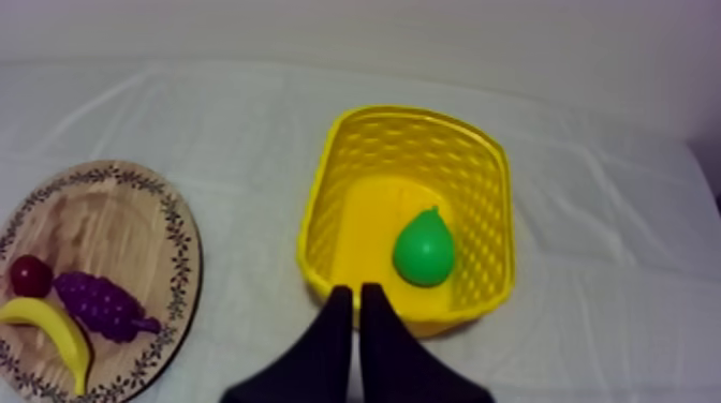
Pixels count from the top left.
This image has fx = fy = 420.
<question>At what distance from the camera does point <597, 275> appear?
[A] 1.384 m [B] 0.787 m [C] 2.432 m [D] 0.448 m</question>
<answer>[D] 0.448 m</answer>
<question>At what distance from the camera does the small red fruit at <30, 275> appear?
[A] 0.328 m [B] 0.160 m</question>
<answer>[A] 0.328 m</answer>
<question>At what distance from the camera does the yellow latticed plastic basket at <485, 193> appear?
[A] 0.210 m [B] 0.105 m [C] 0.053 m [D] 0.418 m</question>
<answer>[D] 0.418 m</answer>
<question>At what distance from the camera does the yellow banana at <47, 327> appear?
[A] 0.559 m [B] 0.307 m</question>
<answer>[B] 0.307 m</answer>
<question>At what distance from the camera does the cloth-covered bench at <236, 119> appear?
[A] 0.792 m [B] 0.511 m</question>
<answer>[B] 0.511 m</answer>
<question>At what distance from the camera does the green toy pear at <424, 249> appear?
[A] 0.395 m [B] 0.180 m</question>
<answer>[A] 0.395 m</answer>
